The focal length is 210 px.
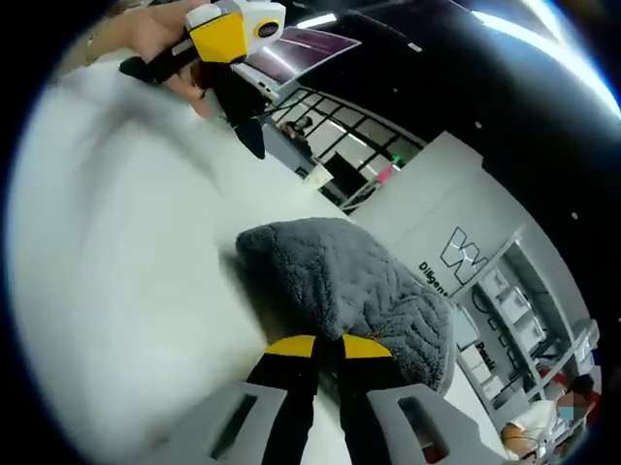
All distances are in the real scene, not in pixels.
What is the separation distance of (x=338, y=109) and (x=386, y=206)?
10.332 ft

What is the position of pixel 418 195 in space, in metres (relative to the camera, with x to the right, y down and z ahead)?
(1.233, -0.593, 2.352)

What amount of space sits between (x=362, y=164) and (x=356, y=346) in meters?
3.85

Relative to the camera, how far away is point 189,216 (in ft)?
0.44

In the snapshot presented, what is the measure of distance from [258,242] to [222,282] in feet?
0.12

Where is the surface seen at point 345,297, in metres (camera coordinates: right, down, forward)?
(0.016, 0.036, 0.127)

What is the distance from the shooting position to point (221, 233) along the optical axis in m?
0.15

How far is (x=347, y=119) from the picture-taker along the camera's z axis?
3928 millimetres

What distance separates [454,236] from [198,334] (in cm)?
262.0

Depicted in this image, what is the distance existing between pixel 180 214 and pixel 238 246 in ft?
0.17

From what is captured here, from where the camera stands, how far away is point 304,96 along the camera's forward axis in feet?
15.16

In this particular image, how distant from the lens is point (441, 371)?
0.09 m

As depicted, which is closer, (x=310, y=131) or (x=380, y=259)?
(x=380, y=259)

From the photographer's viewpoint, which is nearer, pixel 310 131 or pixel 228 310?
pixel 228 310

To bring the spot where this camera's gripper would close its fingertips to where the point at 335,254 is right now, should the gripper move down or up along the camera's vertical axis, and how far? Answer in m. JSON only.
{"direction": "up", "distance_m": 0.047}

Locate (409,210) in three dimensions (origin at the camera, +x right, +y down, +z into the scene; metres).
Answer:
(1.108, -0.392, 2.385)

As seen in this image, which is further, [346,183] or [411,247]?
[346,183]

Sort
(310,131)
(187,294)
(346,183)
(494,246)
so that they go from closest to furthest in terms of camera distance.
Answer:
(187,294)
(494,246)
(346,183)
(310,131)

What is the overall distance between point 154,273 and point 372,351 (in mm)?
117

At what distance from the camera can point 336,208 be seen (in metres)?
0.83

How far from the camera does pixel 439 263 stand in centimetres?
214.7

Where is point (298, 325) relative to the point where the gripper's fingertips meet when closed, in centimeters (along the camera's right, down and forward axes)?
(-2.8, 0.7, 1.7)

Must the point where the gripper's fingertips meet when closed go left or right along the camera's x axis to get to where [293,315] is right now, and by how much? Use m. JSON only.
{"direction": "left", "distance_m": 0.033}

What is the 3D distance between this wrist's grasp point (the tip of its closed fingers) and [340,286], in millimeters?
27

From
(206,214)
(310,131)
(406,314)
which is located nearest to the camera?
(406,314)

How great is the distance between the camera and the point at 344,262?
0.467 feet

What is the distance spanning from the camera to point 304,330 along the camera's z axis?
0.13 m
